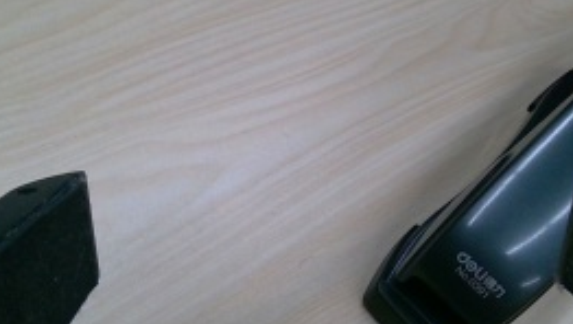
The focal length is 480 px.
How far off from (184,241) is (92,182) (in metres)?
0.048

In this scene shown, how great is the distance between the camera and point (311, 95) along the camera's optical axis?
0.265 meters

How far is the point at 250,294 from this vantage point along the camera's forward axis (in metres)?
0.196

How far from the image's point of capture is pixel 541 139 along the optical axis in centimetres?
19.0

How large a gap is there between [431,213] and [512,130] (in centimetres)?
9.1

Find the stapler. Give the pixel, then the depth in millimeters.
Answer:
(534, 213), 178 millimeters

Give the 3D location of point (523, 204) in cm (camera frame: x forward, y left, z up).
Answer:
(18.0, -9.1, -1.6)

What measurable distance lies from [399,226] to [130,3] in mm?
191

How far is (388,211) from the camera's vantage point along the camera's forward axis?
23.4 centimetres

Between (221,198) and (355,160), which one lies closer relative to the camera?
(221,198)

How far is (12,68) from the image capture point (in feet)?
0.758

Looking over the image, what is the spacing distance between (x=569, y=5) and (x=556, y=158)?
0.259 m

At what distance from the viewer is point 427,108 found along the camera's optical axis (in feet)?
0.918

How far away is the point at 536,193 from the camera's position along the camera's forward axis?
181 mm

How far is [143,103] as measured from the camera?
0.236 meters

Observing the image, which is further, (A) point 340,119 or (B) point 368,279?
(A) point 340,119

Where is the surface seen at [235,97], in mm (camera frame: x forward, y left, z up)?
(252, 27, 33)

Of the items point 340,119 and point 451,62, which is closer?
point 340,119
